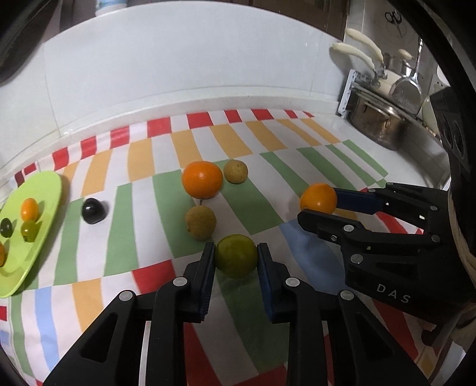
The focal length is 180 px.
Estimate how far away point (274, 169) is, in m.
0.23
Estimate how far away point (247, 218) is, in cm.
17.5
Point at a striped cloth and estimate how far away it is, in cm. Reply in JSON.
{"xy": [131, 168], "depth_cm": 21.5}
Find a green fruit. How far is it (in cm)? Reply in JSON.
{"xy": [235, 252], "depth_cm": 10.7}
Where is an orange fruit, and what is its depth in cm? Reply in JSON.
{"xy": [202, 178], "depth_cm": 16.5}
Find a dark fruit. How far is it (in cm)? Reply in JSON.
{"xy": [93, 212], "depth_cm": 14.3}
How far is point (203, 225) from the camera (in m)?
0.14
